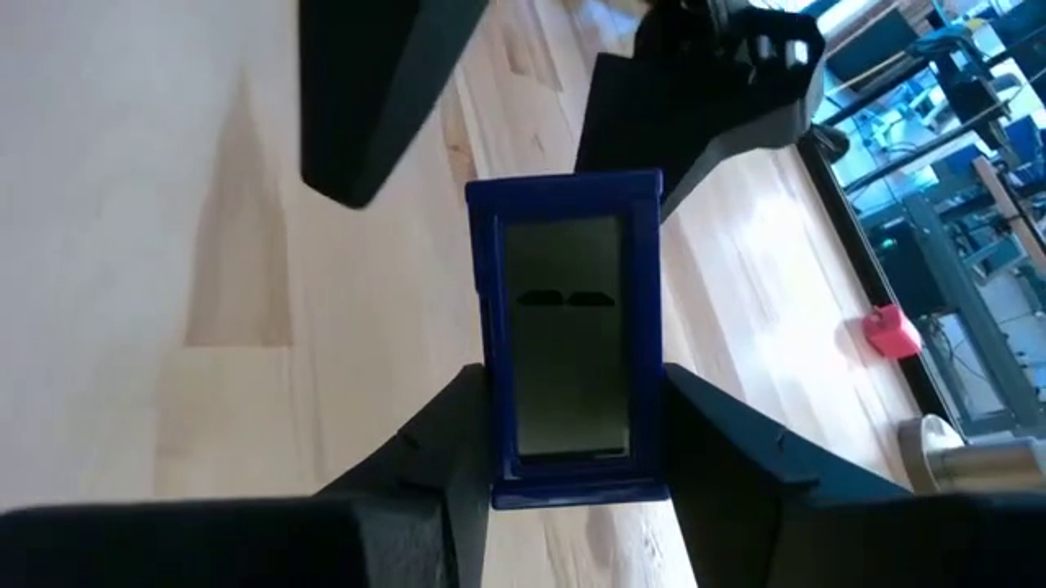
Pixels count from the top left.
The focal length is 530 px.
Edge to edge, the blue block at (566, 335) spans 3.3 centimetres.
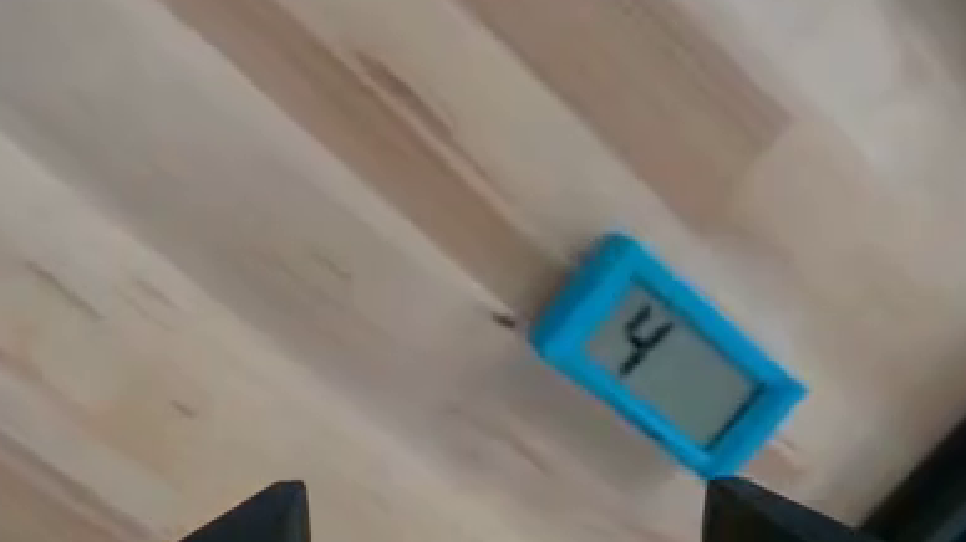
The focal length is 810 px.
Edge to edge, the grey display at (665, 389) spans 2.0 centimetres.
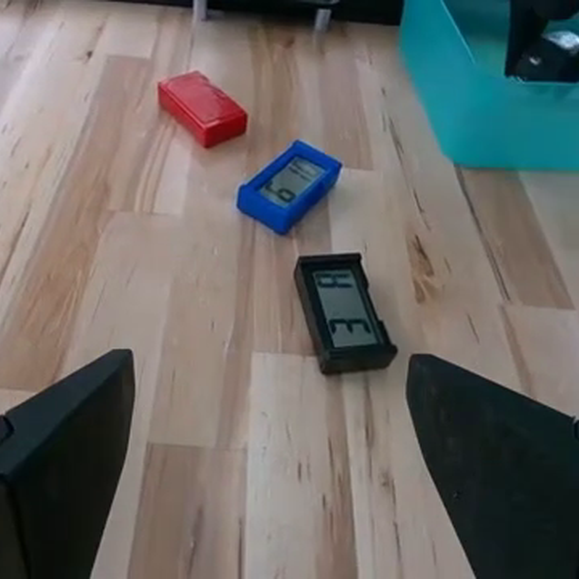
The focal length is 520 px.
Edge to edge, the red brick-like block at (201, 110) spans 3.7 centimetres.
